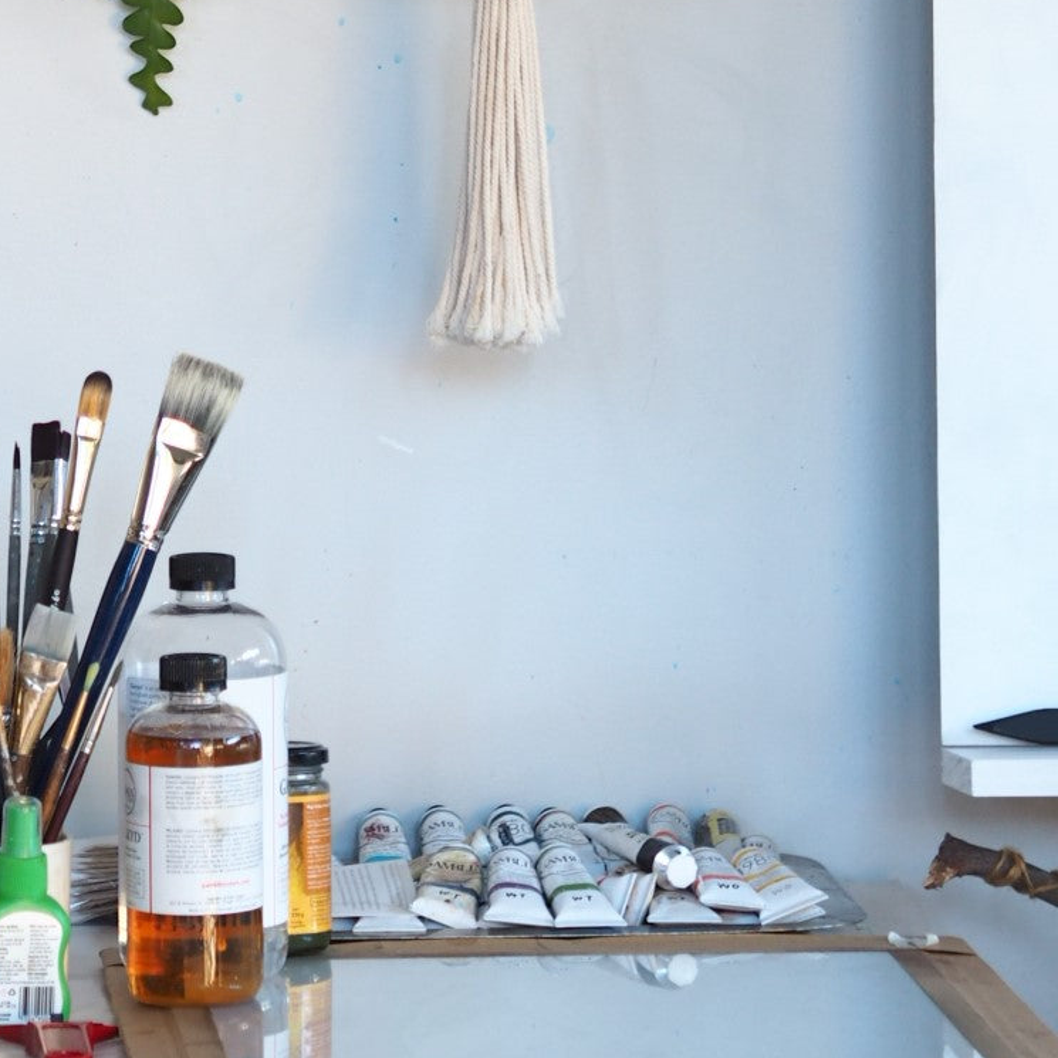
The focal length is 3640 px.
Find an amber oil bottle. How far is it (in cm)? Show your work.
Position in the image: (195, 842)
Opposite edges: (191, 655), (195, 999)
Size in the image = √((195 − 191)² + (999 − 655)²) = 344 px
Physical size ≈ 16.0 cm
Depth = focal length × physical size ÷ size in the image = 3640 × 16.0 ÷ 344 = 169.3 cm
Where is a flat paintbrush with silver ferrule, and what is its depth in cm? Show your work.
Position in the image: (141, 550)
Opposite edges: (44, 834), (210, 362)
Size in the image = √((210 − 44)² + (834 − 362)²) = 500 px
Physical size ≈ 24.5 cm
Depth = focal length × physical size ÷ size in the image = 3640 × 24.5 ÷ 500 = 178.4 cm
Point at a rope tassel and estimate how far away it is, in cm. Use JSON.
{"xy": [503, 176], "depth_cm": 192.7}
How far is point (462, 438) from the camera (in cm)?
202.4
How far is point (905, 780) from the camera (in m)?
2.02
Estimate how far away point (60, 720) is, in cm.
174.6
